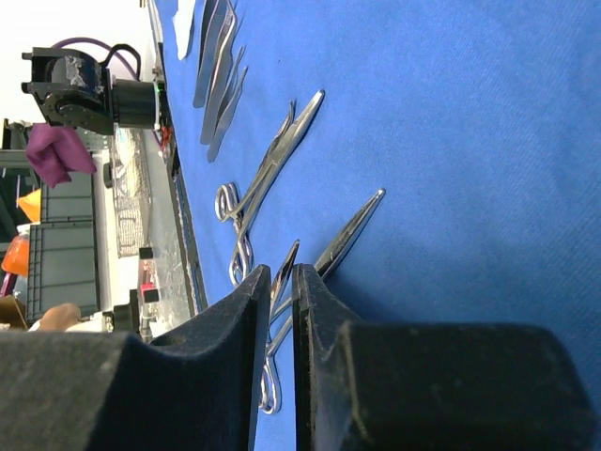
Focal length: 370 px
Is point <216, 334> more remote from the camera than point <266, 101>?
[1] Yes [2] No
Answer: [2]
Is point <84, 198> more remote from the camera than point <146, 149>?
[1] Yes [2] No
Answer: [1]
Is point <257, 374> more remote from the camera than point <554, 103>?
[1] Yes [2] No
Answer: [1]
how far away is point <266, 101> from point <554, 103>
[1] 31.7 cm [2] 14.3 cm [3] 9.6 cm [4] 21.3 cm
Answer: [2]
